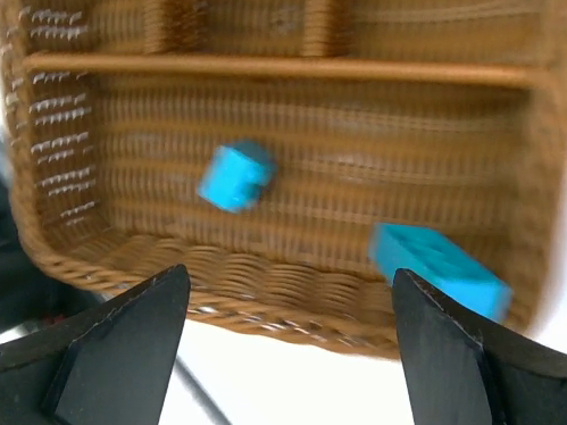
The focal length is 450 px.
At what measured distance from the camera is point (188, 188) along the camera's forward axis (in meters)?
0.29

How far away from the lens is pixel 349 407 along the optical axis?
28.3 centimetres

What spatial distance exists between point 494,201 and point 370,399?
14.5 centimetres

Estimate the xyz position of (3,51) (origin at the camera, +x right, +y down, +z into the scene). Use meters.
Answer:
(-0.155, -0.089, 0.255)

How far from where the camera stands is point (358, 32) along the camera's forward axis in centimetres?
23.3

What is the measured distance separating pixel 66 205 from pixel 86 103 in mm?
67

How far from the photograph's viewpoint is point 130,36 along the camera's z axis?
0.943 ft

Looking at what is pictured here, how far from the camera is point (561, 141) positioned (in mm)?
158

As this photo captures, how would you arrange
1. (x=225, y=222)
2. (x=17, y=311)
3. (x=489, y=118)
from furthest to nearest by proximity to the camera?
1. (x=17, y=311)
2. (x=225, y=222)
3. (x=489, y=118)

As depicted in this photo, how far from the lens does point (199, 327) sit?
12.54 inches

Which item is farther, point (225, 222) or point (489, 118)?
point (225, 222)

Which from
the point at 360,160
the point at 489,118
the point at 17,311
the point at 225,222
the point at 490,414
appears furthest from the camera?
the point at 17,311

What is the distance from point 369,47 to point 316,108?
42 mm

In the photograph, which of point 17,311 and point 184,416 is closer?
point 17,311

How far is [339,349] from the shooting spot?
21.0 cm

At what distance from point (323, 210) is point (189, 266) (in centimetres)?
8.6

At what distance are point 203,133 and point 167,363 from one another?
17.6cm

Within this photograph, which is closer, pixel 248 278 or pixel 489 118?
pixel 489 118

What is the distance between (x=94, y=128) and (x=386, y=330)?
230mm

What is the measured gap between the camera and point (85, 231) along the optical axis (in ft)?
0.99

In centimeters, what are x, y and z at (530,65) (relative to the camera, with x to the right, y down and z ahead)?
(9.2, -5.5, 16.2)

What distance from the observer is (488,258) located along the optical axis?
0.738 ft

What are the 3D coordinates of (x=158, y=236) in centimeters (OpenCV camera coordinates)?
(-8.3, 1.6, 30.2)
